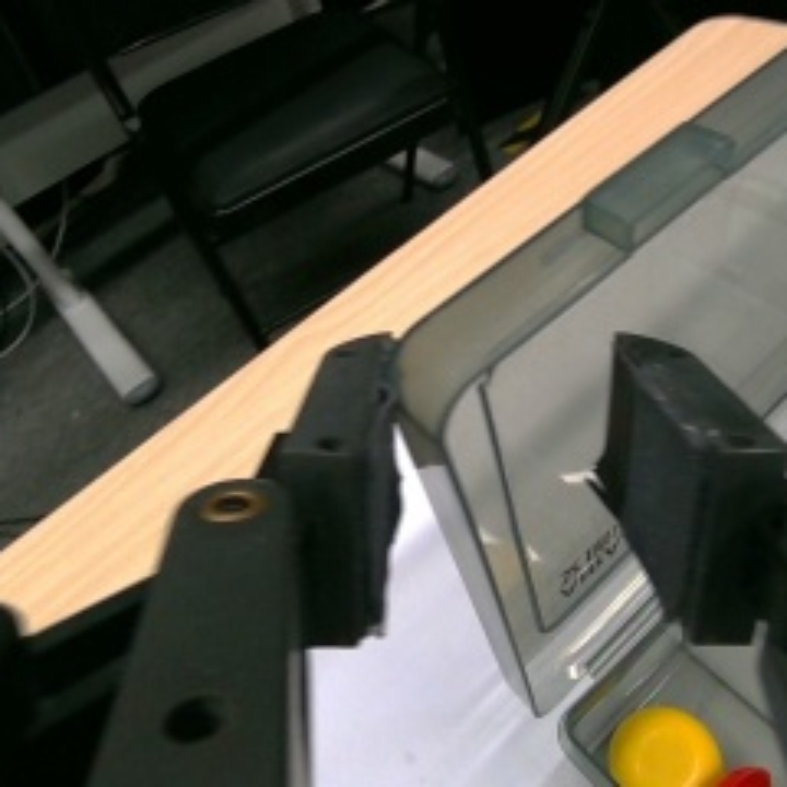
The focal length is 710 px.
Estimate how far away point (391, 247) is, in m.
1.462
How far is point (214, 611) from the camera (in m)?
0.058
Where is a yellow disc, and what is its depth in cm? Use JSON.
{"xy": [667, 755], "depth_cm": 18.5}
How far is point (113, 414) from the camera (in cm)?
130.2
